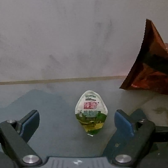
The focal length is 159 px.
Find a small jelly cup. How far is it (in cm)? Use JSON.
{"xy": [91, 113], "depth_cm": 16.8}
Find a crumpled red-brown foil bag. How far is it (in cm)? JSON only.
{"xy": [165, 65], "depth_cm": 15.0}
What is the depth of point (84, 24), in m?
0.208
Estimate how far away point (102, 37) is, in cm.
20.4
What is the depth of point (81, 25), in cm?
20.8
